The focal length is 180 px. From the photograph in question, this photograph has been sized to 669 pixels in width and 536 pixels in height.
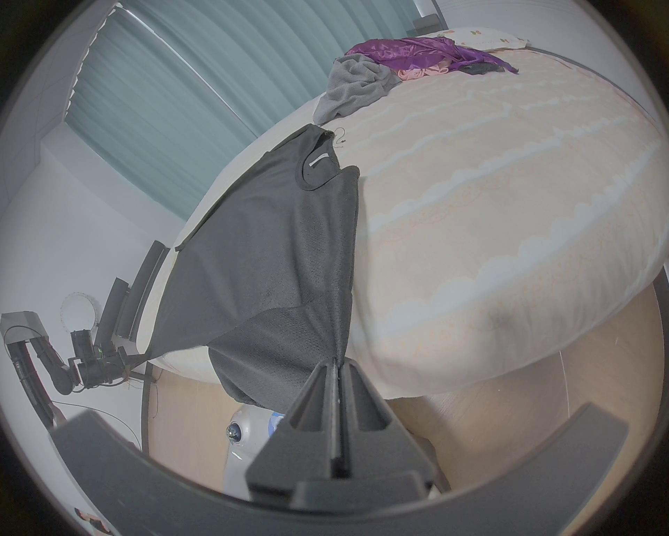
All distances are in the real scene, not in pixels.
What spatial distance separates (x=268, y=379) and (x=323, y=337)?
0.06 m

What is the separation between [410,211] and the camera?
0.423 ft

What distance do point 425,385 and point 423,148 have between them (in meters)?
0.21

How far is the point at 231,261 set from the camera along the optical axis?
23.5cm

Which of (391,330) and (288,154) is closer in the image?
(391,330)

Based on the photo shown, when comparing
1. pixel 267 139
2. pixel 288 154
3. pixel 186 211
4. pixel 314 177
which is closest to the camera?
pixel 314 177

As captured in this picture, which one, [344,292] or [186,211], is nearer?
[344,292]

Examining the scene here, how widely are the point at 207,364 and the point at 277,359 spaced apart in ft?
0.51

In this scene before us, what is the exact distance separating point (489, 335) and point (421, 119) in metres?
0.26

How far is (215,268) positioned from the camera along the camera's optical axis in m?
0.26

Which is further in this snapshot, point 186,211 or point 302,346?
point 186,211

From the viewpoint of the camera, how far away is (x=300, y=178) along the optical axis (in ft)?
0.79

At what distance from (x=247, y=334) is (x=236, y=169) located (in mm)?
822

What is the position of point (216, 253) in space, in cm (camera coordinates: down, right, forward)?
(-2.6, -20.8, 28.3)

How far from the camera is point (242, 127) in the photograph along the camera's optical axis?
128.5cm

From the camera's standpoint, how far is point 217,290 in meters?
0.22

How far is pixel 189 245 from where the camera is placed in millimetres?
453

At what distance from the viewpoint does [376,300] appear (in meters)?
0.11

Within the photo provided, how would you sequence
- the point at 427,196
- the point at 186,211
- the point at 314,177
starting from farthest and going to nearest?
the point at 186,211, the point at 314,177, the point at 427,196

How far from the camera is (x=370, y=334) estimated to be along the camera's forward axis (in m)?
0.11

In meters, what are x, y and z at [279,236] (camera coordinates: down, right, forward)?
(-0.036, -0.061, 0.197)

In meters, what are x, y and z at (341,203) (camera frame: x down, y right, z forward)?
(-0.055, 0.006, 0.151)

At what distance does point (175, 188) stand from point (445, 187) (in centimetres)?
278.5
